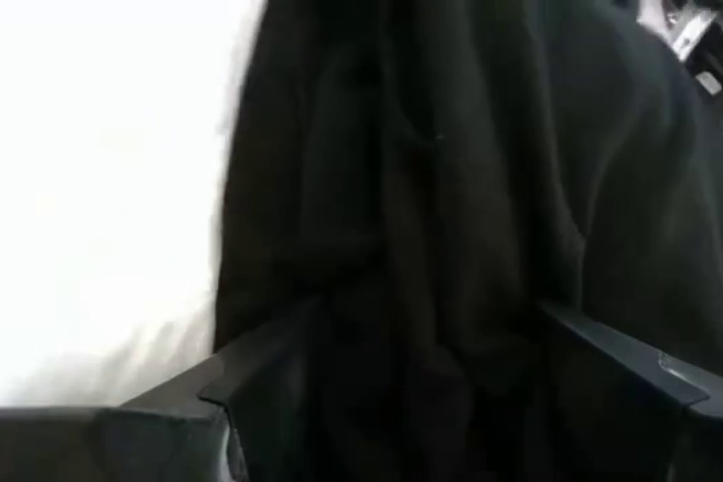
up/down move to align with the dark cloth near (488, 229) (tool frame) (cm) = 2.5 up
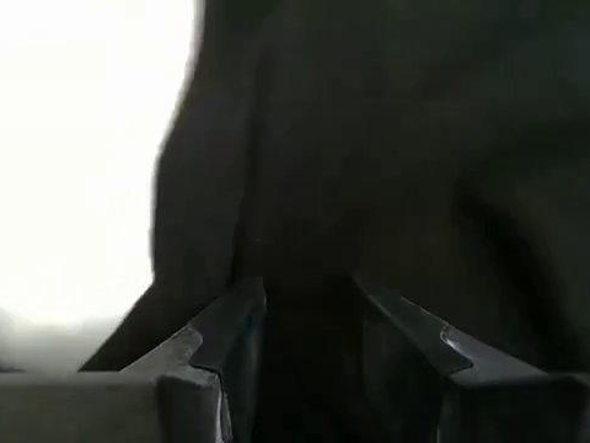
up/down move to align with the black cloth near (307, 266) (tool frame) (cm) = 0.5 up
